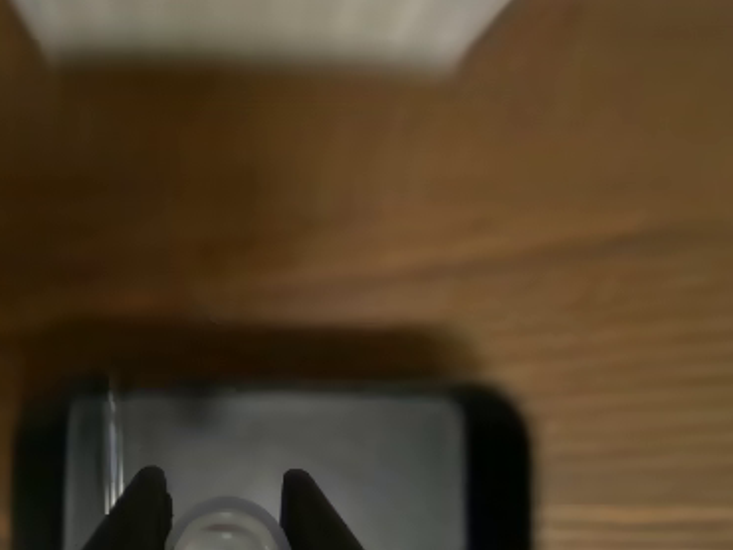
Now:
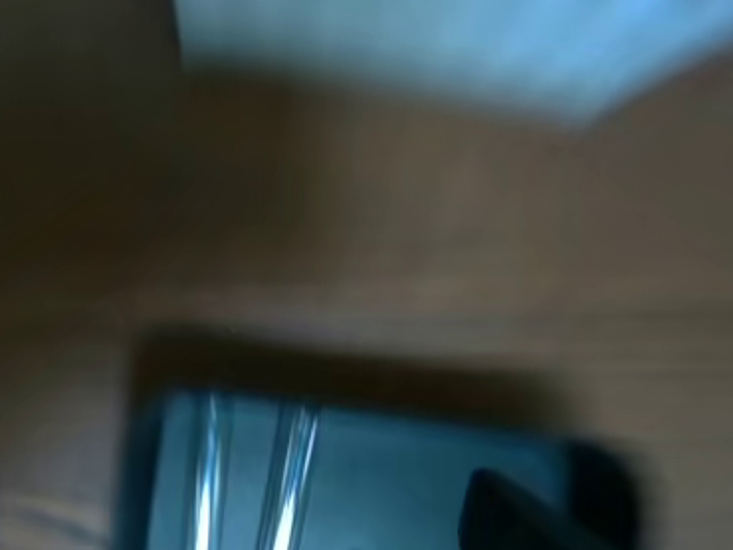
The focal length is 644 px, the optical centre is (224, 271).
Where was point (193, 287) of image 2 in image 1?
[80, 290]
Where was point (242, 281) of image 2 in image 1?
[125, 280]
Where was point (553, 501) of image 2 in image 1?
[437, 448]
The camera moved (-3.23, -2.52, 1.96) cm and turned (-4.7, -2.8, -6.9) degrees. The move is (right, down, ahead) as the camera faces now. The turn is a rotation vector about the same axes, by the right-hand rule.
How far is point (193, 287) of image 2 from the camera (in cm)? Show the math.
Same point in image 1: (80, 290)
Lens distortion: small
Corrected for the turn = (80, 290) rotated by (4.7, 2.8, 6.9) degrees = (114, 222)
Shift in x = 114 - 193 = -79 px
Pixels from centre = 114 - 224 = -110 px
Depth = (focal length * move right - pixels from centre * move ahead) / shift = (644 * (-3.23) - (-110) * 1.96) / (-79) = (-2080.12 - (-215.6)) / (-79) = -1864.52 / (-79) = 23.6 cm
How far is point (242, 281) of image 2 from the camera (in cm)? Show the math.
Same point in image 1: (125, 280)
Lens distortion: small
Corrected for the turn = (125, 280) rotated by (4.7, 2.8, 6.9) degrees = (160, 217)
Shift in x = 160 - 242 = -82 px
Pixels from centre = 160 - 224 = -64 px
Depth = (focal length * move right - pixels from centre * move ahead) / shift = (644 * (-3.23) - (-64) * 1.96) / (-82) = (-2080.12 - (-125.44)) / (-82) = -1954.68 / (-82) = 23.8 cm
